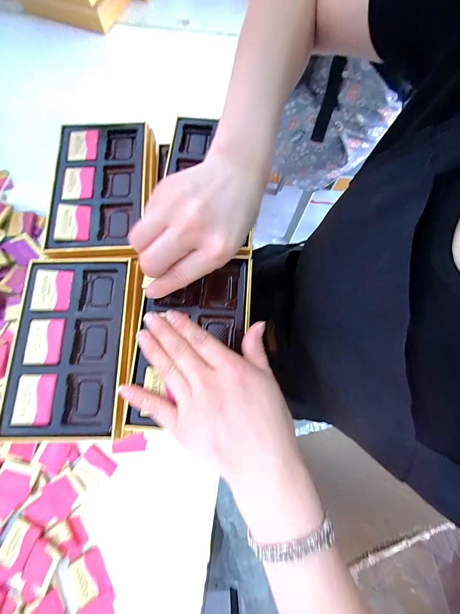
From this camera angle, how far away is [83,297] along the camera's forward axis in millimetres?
239

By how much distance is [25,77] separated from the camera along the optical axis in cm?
52.0

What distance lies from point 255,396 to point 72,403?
0.527 ft

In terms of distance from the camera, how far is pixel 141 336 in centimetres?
21.7

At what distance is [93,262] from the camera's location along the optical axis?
24.4 centimetres

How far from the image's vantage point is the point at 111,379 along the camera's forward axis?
8.82 inches

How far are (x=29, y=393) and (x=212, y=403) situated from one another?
165 mm

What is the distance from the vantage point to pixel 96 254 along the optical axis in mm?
245

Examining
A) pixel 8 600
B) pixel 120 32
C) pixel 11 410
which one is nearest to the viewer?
pixel 11 410

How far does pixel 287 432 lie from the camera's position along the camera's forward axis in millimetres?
180

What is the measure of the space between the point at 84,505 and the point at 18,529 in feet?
0.209

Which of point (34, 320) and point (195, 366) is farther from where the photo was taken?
point (34, 320)

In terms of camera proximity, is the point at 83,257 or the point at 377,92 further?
the point at 377,92

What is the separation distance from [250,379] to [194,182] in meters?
0.146

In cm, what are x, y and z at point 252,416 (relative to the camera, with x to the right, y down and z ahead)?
(1.6, 7.7, 17.5)

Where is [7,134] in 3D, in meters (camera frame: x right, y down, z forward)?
(-0.548, -0.423, 0.612)

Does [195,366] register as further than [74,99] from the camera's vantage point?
No

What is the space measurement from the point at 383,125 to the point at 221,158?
0.647 meters

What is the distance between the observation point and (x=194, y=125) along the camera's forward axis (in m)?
0.288

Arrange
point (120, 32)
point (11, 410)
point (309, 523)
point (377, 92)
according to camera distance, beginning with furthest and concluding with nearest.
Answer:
point (377, 92), point (120, 32), point (11, 410), point (309, 523)

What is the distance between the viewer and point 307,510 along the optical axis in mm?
161

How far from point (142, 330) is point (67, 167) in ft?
0.676

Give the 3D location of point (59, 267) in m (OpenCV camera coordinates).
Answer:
(-0.167, -0.039, 0.244)
